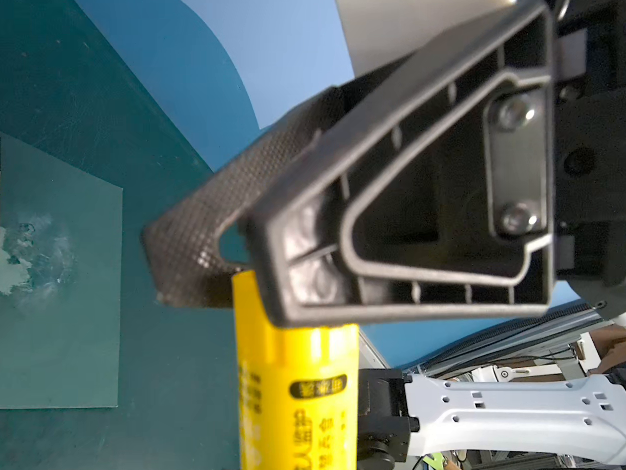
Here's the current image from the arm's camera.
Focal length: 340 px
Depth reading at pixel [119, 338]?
27 cm
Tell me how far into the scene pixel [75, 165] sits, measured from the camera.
32 cm
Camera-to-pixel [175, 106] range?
49 cm
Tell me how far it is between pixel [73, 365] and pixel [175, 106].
36 cm
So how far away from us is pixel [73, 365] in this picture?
24 cm
